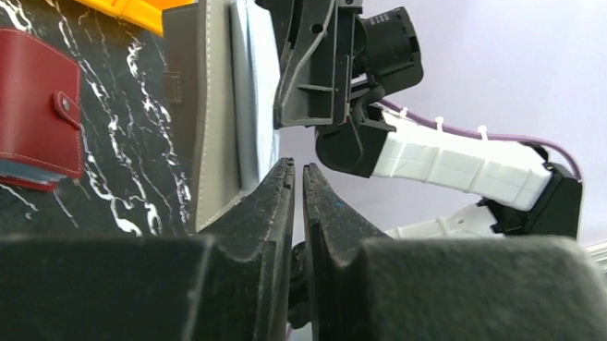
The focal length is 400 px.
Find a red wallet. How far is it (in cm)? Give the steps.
Pixel: (26, 110)
Edge pixels: (23, 185), (32, 36)
Size in the image = sqrt((32 - 23)**2 + (185 - 36)**2) = 149 px
True size ~ 11.0 cm
Depth = focal length * true size / size in the image = 400 * 11.0 / 149 = 29.5 cm
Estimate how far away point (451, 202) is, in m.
0.754
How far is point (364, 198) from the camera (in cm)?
77.6
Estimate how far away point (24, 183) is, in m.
0.283
